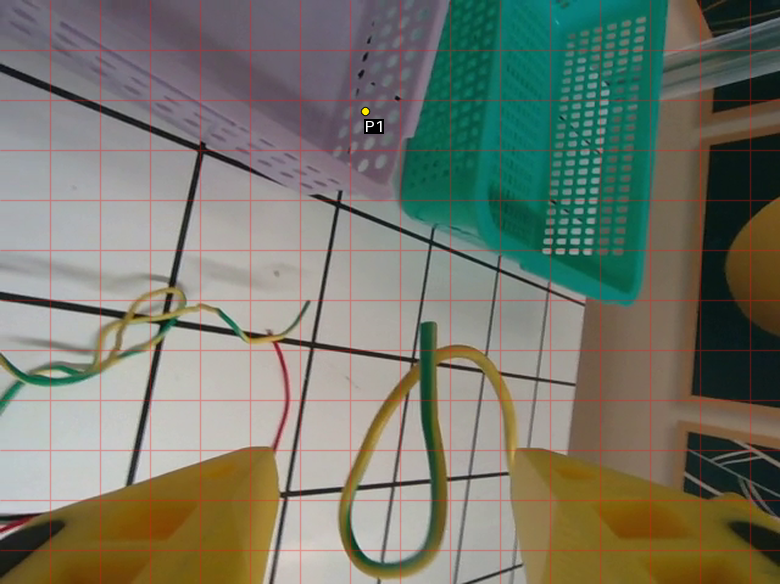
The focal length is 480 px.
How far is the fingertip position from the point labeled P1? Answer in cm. 26.5 cm
